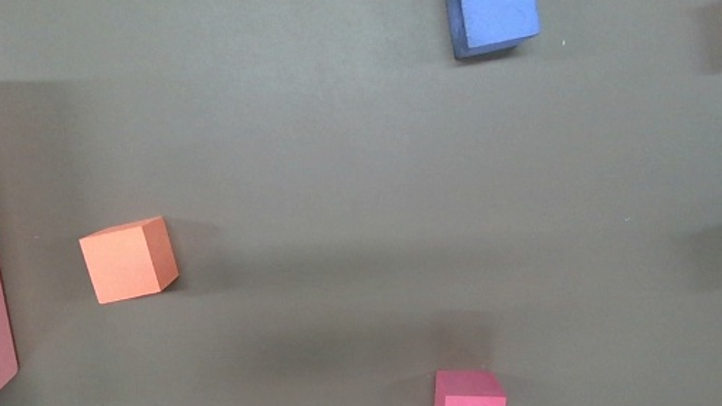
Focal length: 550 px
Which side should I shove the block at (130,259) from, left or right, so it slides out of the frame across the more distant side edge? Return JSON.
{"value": "left"}
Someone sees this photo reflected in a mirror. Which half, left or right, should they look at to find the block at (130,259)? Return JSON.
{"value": "right"}
